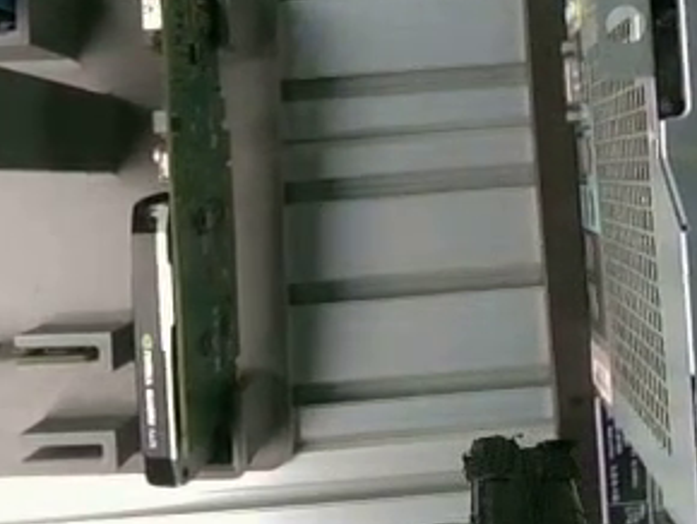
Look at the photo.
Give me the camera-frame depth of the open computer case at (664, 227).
0.211 m
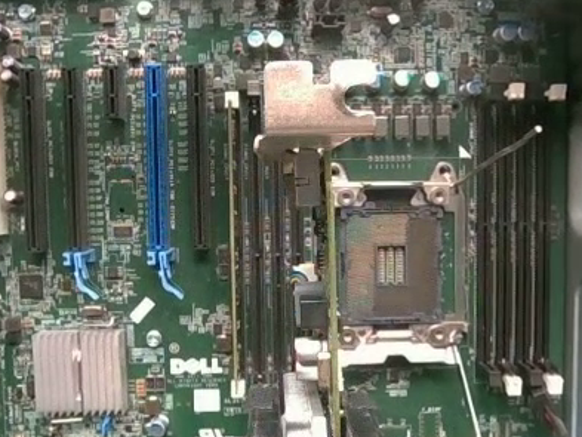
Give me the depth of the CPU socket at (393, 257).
0.297 m
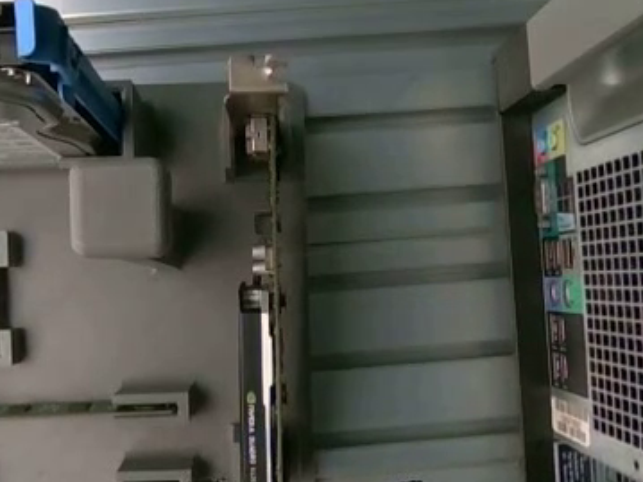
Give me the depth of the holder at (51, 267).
0.338 m
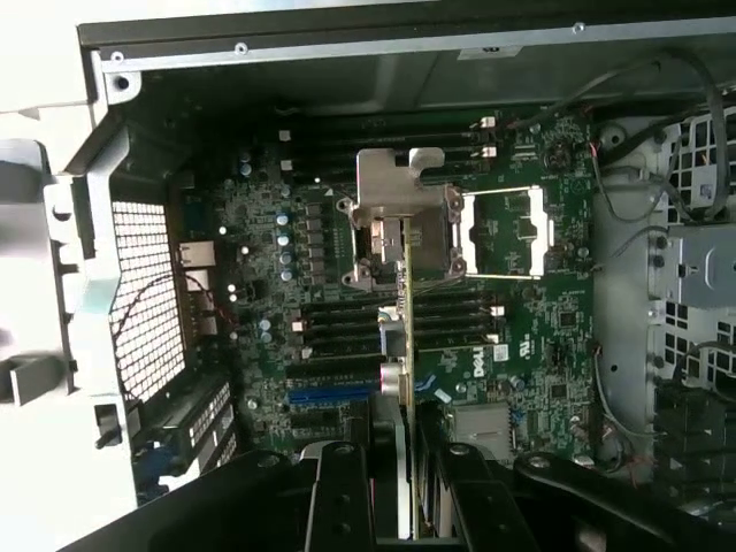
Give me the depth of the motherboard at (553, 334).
0.356 m
